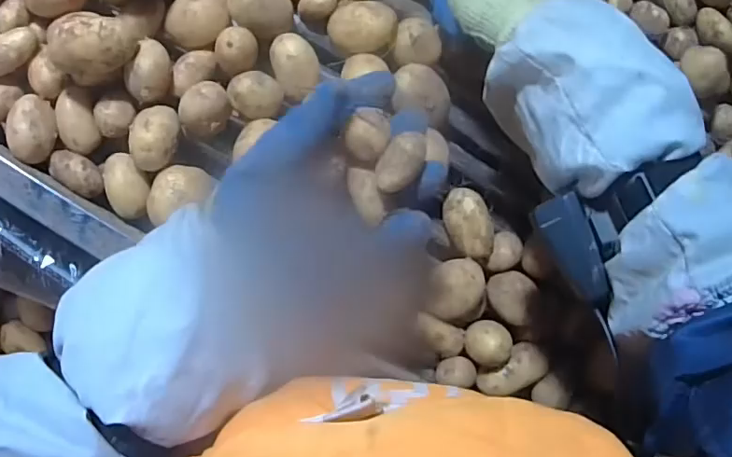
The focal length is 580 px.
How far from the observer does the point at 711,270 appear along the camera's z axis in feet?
0.855

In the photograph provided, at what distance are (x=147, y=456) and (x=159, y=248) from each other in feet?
0.414

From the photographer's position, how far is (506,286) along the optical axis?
0.472 m

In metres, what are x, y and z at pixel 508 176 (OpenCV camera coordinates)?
(0.131, -0.045, 0.513)

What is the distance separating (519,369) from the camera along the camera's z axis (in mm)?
478

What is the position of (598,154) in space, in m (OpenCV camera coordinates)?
(0.137, -0.038, 0.313)

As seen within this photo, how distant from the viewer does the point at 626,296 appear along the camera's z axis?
322mm

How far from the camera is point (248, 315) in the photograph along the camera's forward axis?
12.42 inches

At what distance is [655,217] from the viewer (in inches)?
11.37

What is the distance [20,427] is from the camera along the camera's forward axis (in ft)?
0.852

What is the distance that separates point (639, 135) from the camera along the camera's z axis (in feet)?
1.004

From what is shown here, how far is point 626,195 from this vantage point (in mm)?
318

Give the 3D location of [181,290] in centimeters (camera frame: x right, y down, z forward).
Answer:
(-9.4, 3.4, 28.7)
